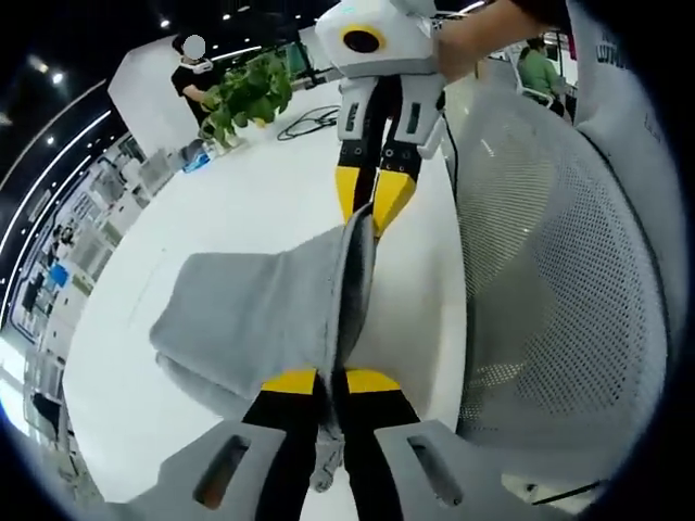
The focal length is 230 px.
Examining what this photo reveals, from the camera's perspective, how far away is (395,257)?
0.258 meters

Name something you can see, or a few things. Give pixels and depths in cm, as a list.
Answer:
- white bench (272,185): 44.2 cm

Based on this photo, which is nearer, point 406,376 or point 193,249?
point 406,376

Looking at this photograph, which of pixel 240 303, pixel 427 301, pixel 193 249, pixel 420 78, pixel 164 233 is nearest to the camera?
pixel 420 78

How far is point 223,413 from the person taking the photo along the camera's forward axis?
176 millimetres

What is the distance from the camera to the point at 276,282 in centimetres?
25.5

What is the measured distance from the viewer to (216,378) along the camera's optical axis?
0.195 meters

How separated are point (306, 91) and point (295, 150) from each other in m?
1.149

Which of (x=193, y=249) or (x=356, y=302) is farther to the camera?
(x=193, y=249)

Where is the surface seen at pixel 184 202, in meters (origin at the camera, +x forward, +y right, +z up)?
(0.573, -0.487, 0.190)

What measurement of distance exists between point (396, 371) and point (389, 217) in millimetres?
131

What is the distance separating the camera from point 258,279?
267 mm

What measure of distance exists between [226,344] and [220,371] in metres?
0.033

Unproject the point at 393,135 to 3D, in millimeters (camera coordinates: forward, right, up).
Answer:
(142, 37, 92)

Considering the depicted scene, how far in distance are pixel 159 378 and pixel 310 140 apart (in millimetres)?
621

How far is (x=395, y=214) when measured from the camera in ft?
0.518

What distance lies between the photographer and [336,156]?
1.466 feet

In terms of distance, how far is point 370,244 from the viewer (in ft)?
0.512
